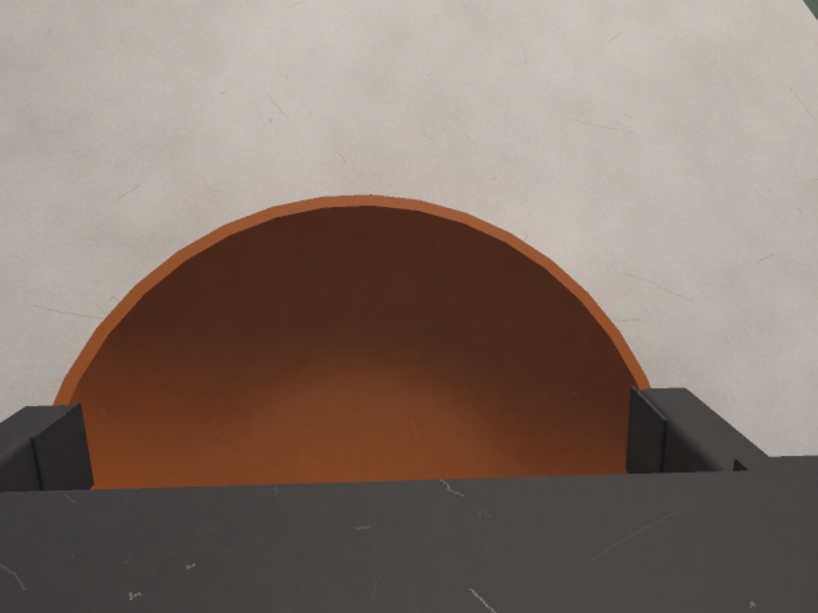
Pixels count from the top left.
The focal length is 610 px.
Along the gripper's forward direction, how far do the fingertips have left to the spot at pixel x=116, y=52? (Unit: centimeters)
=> 9.7 centimetres
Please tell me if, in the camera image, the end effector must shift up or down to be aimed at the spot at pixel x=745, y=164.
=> up
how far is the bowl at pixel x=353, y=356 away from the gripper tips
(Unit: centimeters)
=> 5.1 centimetres
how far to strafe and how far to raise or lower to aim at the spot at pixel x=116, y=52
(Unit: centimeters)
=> left by 8.0 centimetres, up by 8.2 centimetres
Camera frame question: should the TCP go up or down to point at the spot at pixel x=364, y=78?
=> up
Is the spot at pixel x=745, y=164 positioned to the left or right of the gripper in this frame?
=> right
